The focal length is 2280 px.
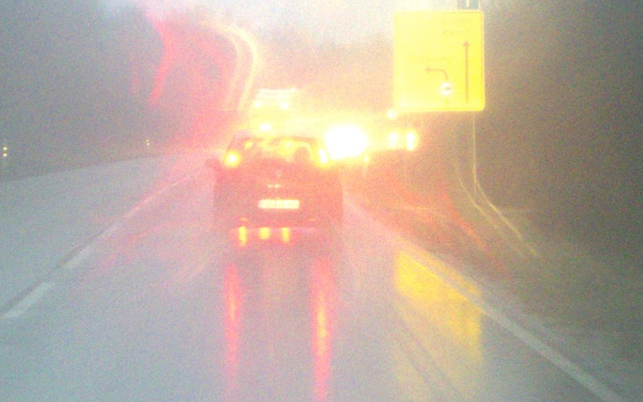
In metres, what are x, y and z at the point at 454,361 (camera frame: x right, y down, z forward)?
(3.36, 4.01, 57.76)

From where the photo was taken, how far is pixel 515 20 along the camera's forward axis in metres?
57.5

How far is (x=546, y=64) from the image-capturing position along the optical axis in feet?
189

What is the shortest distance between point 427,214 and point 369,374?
168 inches

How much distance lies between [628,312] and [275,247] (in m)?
10.4

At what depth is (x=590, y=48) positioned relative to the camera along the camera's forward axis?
188 ft

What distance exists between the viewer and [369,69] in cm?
5774

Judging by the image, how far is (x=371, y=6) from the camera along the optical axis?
189 feet

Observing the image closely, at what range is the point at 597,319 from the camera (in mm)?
18035

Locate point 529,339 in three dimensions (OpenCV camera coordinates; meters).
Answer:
(5.22, 3.47, 57.50)

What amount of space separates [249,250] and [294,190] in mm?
930

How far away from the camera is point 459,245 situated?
57.7 metres

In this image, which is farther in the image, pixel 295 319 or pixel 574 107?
pixel 574 107

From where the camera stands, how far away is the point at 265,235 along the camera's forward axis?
2808cm

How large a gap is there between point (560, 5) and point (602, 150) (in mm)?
3765

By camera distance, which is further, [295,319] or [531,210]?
[531,210]

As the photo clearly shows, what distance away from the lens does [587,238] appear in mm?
57682

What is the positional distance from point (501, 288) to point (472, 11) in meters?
6.97

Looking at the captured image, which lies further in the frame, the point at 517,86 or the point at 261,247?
the point at 517,86

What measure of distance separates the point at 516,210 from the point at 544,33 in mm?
4474

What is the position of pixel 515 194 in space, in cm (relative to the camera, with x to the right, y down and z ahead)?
(488, -17, 5761)
